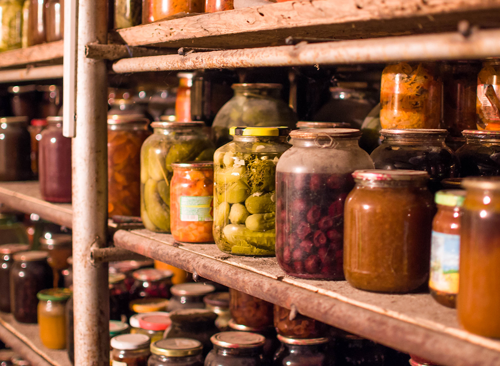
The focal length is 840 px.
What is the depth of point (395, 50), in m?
1.157
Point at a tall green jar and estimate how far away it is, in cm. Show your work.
Position in the image: (161, 169)
Endpoints: (144, 226), (185, 123)
Size in the image = √((185 - 144)² + (226 - 123)²) = 111 px
Physical size ≈ 22.9 cm
Distance = focal length · physical size / size in the image = 840 · 22.9 / 111 = 173.3 cm
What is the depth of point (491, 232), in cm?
108.9
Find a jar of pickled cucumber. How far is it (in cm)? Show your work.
Position in the image: (247, 190)
Endpoints: (239, 254), (255, 127)
Size in the image = √((255 - 239)² + (254 - 127)²) = 128 px
Physical size ≈ 22.6 cm
Distance = focal length · physical size / size in the image = 840 · 22.6 / 128 = 148.3 cm
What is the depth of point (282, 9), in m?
1.319
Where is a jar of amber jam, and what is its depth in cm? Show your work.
Position in the image: (391, 233)
Endpoints: (383, 291), (392, 170)
Size in the image = √((392 - 383)² + (291 - 170)²) = 121 px
Physical size ≈ 17.9 cm
Distance = focal length · physical size / size in the image = 840 · 17.9 / 121 = 124.3 cm
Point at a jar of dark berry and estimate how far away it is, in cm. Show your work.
Position in the image: (315, 200)
Endpoints: (301, 277), (327, 128)
Size in the image = √((327 - 301)² + (277 - 128)²) = 151 px
Physical size ≈ 23.9 cm
Distance = focal length · physical size / size in the image = 840 · 23.9 / 151 = 133.0 cm
